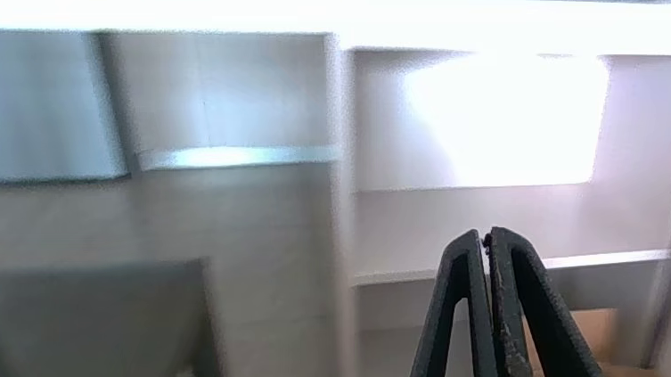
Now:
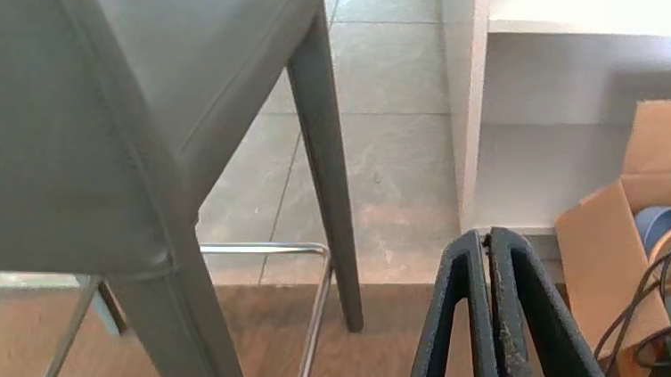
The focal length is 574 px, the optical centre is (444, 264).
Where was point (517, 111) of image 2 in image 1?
[391, 321]
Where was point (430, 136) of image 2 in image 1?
[312, 340]
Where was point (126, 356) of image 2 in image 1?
out of view
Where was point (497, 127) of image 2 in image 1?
[374, 334]
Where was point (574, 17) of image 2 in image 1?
[423, 266]
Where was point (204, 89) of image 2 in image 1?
out of view
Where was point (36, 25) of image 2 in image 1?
out of view
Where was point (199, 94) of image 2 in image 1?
out of view
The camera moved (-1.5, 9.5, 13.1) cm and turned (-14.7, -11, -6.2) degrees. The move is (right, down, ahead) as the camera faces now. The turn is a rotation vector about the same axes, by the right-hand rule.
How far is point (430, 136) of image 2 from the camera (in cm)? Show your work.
Same point in image 1: (312, 340)
Lens distortion: small
Without the rotation = (312, 340) rotated by (14.7, 11, 6.2) degrees = (425, 183)
Disparity in y = 183 − 136 = 47 px
Pixels from centre = 183 − 264 = -81 px
Depth = (focal length × move down − pixels from centre × move ahead) / disparity = (574 × 9.5 − (-81) × 13.1) / 47 = (5453 − (-1061.1)) / 47 = 6514.1 / 47 = 138.6 cm
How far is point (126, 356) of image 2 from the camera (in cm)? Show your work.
Same point in image 1: out of view, so can't triangulate
Depth ≈ 89.8 cm
